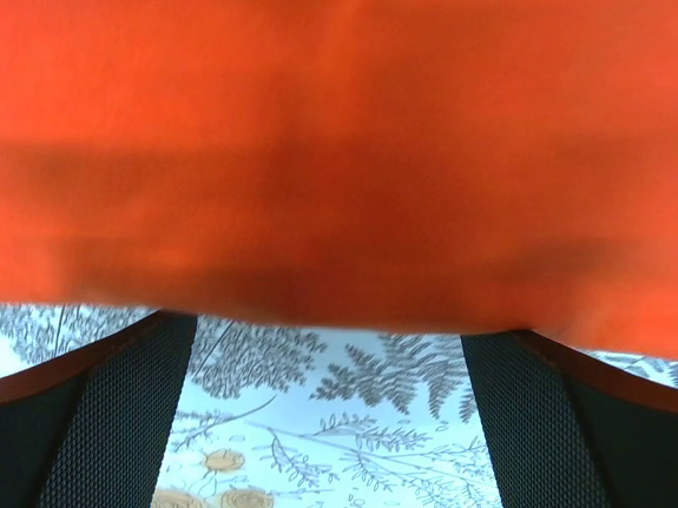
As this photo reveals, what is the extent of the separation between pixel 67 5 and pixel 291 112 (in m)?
0.050

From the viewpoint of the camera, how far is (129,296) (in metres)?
0.123

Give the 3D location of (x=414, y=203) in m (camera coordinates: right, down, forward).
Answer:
(0.018, -0.012, 0.114)

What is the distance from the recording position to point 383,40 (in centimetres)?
9.9

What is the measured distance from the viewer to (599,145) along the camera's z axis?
0.108m

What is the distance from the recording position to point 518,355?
103 mm

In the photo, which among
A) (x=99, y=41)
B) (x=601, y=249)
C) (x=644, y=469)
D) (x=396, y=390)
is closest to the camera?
(x=644, y=469)

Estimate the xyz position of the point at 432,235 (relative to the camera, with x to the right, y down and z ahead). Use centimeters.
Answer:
(2.3, -0.5, 11.7)

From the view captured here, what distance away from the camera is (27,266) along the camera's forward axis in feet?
0.387

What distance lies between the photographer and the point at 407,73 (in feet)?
0.332

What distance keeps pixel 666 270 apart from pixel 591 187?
34 mm

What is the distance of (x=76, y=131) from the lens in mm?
103

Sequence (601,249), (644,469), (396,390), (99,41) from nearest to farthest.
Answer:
(644,469) < (99,41) < (601,249) < (396,390)

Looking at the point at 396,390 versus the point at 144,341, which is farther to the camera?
the point at 396,390

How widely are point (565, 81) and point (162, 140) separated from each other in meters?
0.091

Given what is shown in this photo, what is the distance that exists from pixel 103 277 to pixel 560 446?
0.112m

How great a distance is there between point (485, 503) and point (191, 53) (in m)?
0.242

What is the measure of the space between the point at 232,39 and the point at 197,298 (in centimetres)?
6.5

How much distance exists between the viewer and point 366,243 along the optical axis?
0.118 meters

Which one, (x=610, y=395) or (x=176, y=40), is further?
(x=176, y=40)

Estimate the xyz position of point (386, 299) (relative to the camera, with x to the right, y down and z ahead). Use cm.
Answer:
(1.3, 1.3, 12.7)

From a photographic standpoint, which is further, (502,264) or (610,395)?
(502,264)

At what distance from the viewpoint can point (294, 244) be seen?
0.383ft
